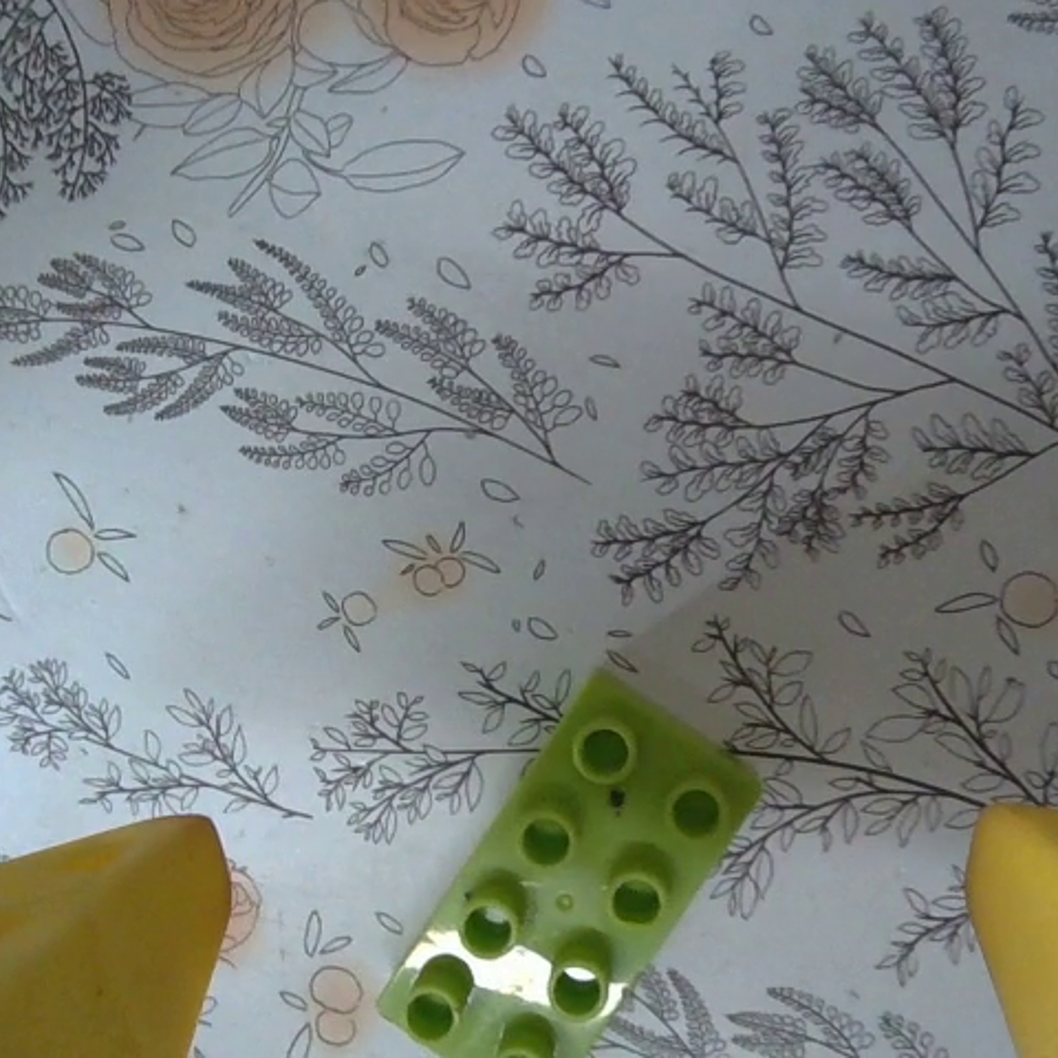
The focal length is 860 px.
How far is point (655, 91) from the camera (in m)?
0.140
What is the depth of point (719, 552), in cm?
13.9
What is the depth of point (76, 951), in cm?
6.8
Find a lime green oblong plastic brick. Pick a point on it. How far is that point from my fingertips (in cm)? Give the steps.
Where the fingertips would meet: pixel (599, 856), depth ≈ 9.3 cm
Lime green oblong plastic brick: pixel (629, 805), depth ≈ 13.0 cm
Ahead = object depth - fingertip depth = 13.0 - 9.3 = 3.7 cm
Right of the fingertips ≈ 0.5 cm
Down from the fingertips ≈ 0.6 cm
Straight-line distance = sqrt(ahead^2 + right^2 + down^2) = sqrt(3.7^2 + 0.5^2 + 0.6^2) = 3.8 cm
